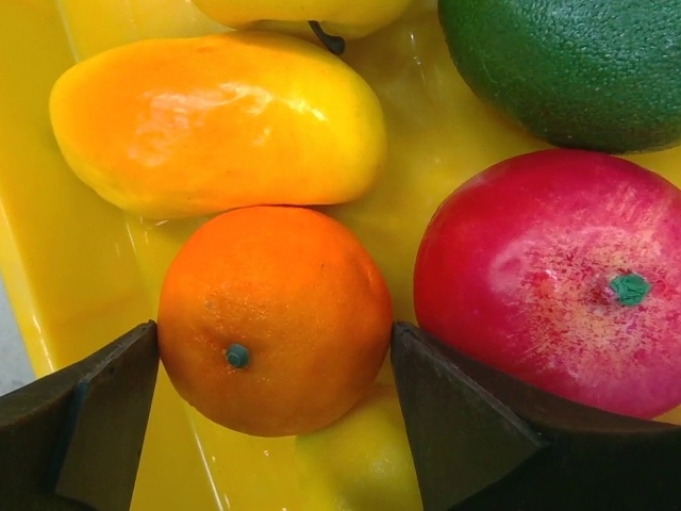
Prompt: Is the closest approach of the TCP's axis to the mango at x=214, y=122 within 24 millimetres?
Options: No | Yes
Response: No

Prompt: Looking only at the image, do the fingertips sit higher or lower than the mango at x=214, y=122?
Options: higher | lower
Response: lower

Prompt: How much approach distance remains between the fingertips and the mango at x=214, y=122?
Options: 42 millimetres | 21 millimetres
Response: 42 millimetres

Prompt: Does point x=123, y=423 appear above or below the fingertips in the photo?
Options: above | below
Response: below

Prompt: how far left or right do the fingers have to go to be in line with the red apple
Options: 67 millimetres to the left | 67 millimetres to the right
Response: 67 millimetres to the right

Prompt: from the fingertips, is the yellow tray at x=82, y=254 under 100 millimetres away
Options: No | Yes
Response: Yes

